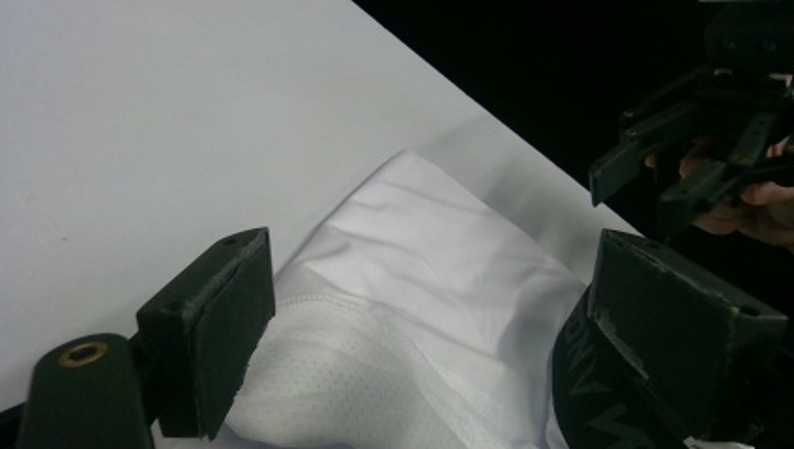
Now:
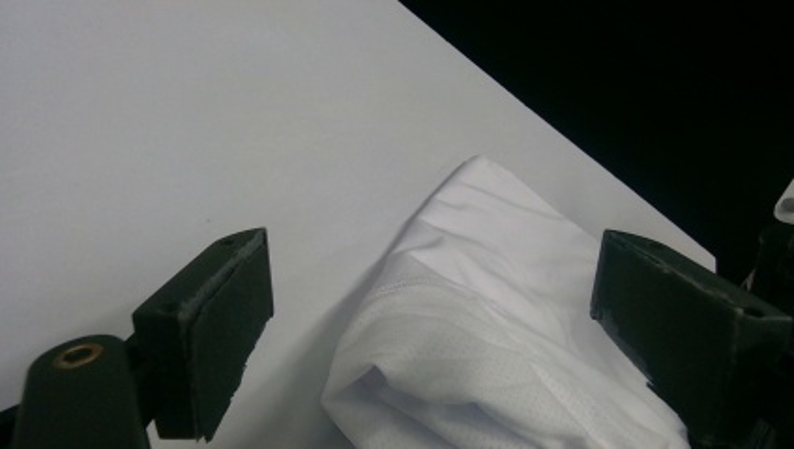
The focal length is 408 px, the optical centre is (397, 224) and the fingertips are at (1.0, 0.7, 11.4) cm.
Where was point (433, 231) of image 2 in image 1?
[341, 236]
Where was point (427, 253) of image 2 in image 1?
[327, 262]
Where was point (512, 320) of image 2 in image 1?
[424, 328]
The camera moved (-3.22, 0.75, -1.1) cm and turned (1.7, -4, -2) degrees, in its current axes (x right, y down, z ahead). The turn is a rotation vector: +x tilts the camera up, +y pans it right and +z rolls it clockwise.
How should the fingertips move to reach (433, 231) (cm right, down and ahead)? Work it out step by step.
Same point in image 1: (341, 236)
Lens distortion: small
Corrected for the turn = (341, 236) rotated by (-1.7, 4, 2) degrees = (369, 247)
Parallax in x = 369 − 433 = -64 px
Pixels from centre = 369 − 397 = -28 px
Depth = (focal length × move right − pixels from centre × move ahead) ÷ parallax = (408 × (-3.22) − (-28) × (-1.1)) ÷ (-64) = (-1313.76 − 30.8) ÷ (-64) = -1344.56 ÷ (-64) = 21.0 cm
Right of the camera = (x − centre x) × depth ÷ focal length = (433 − 397) × 21.0 ÷ 408 = 1.9 cm
Down from the camera = (y − centre y) × depth ÷ focal length = (231 − 224) × 21.0 ÷ 408 = 0.4 cm
Offset = (right, down, depth) − fingertips = (1.9, 0.4, 21.0) − (1.0, 0.7, 11.4) = (0.9, -0.3, 9.6) cm
Between the fingers? no
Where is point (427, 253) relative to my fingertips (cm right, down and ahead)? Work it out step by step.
Same point in image 1: (327, 262)
Lens distortion: small
Corrected for the turn = (327, 262) rotated by (-1.7, 4, 2) degrees = (354, 272)
Parallax in x = 354 − 427 = -73 px
Pixels from centre = 354 − 397 = -43 px
Depth = (focal length × move right − pixels from centre × move ahead) ÷ parallax = (408 × (-3.22) − (-43) × (-1.1)) ÷ (-73) = (-1313.76 − 47.3) ÷ (-73) = -1361.06 ÷ (-73) = 18.6 cm
Right of the camera = (x − centre x) × depth ÷ focal length = (427 − 397) × 18.6 ÷ 408 = 1.4 cm
Down from the camera = (y − centre y) × depth ÷ focal length = (253 − 224) × 18.6 ÷ 408 = 1.3 cm
Offset = (right, down, depth) − fingertips = (1.4, 1.3, 18.6) − (1.0, 0.7, 11.4) = (0.4, 0.6, 7.2) cm
Between the fingers? no
